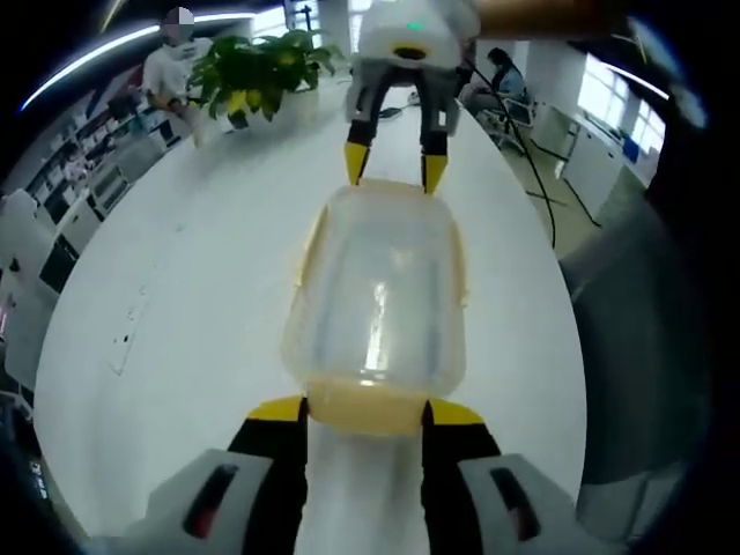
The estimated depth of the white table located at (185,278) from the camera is 26.5 centimetres.
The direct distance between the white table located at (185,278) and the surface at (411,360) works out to 30.1 centimetres.
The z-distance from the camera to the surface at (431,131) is 18.0 centimetres.
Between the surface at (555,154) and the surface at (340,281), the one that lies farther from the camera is the surface at (555,154).
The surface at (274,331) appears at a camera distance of 22.4 centimetres.
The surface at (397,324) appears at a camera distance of 18.8 centimetres.
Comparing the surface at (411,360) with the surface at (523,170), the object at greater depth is the surface at (523,170).
